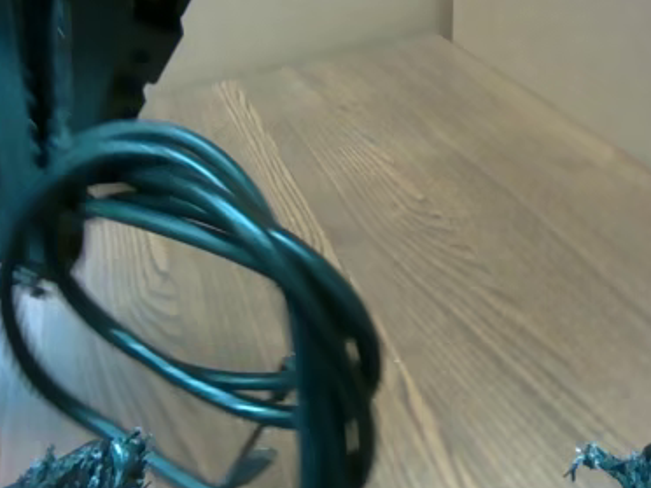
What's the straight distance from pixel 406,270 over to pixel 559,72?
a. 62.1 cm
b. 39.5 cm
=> b
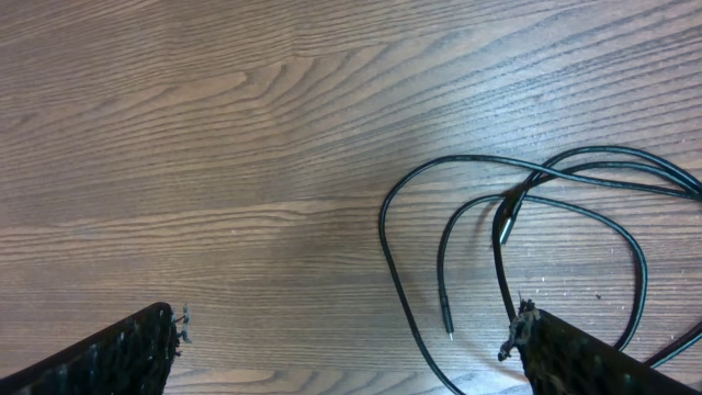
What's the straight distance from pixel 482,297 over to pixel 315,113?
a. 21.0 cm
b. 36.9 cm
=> a
